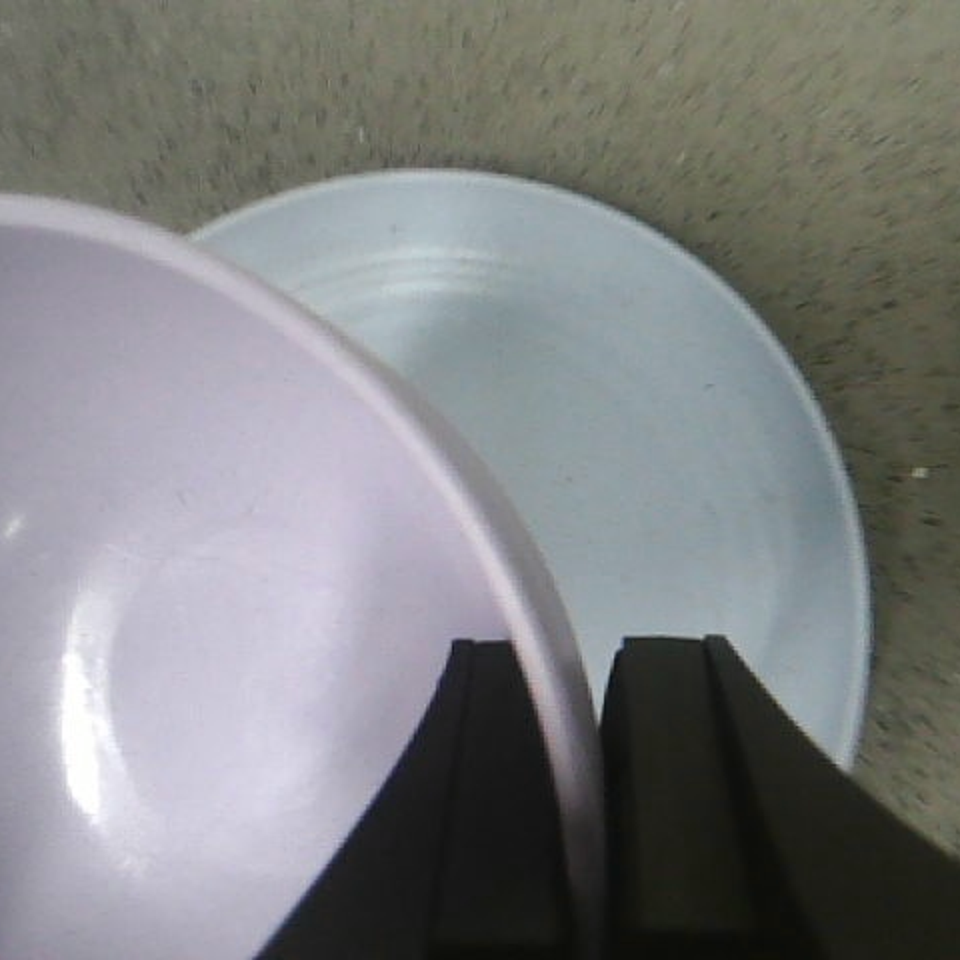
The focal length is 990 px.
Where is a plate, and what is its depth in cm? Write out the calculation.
Pixel: (657, 441)
Endpoints: (385, 172), (859, 719)
Size in the image = sqrt((859 - 385)^2 + (719 - 172)^2) = 724 px
Actual size ≈ 18.2 cm
Distance = focal length * actual size / size in the image = 990 * 18.2 / 724 = 24.9 cm
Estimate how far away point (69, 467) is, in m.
0.153
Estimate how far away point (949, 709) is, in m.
0.250
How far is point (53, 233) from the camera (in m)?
0.114
